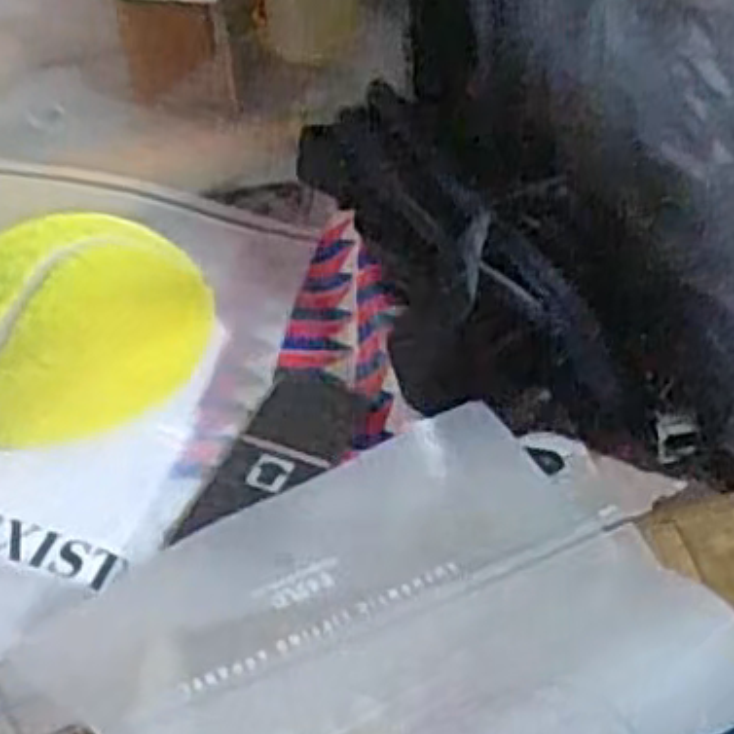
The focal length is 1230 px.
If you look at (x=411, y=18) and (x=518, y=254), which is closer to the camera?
(x=518, y=254)

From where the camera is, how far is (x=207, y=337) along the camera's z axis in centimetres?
103.2

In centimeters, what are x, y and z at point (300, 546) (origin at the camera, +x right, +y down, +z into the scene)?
(-4.2, 11.5, 79.8)

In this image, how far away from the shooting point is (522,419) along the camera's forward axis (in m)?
0.877

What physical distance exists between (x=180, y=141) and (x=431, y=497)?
439 mm

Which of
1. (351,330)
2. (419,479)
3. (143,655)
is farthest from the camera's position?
(351,330)

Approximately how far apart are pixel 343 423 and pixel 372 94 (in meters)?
0.258

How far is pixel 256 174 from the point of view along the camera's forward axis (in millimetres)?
1119

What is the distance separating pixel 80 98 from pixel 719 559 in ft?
2.236

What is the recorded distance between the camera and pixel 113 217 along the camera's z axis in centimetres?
107.9

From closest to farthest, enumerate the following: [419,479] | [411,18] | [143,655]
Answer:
[143,655] < [419,479] < [411,18]

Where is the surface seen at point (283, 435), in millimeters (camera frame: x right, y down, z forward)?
(-62, 51, 930)

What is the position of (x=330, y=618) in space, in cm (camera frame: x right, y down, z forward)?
(-2.2, 15.0, 74.0)

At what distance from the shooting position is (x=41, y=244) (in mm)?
1068

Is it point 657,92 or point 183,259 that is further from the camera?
point 183,259

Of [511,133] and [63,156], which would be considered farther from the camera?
[63,156]

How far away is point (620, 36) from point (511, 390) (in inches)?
9.67

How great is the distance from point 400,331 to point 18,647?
1.101 ft

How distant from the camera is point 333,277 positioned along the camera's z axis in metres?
1.052

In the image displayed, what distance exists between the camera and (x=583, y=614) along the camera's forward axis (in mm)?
684

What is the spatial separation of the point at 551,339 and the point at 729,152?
16.8cm

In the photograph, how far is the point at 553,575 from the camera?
0.729 metres

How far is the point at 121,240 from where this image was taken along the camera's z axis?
1063mm
